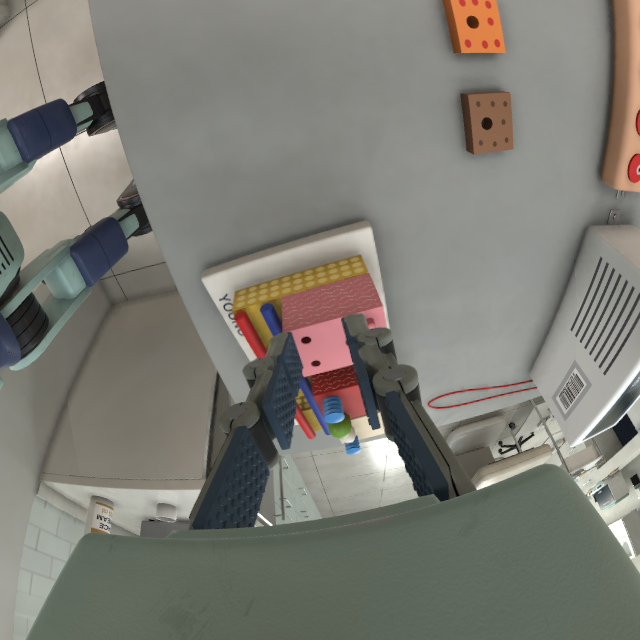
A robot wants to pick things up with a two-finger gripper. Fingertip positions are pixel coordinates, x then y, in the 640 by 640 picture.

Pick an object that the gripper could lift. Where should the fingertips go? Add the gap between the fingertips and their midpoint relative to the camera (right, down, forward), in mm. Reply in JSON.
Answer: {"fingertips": [[453, 125], [515, 119]], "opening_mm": 67, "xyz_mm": [145, -173, 223]}

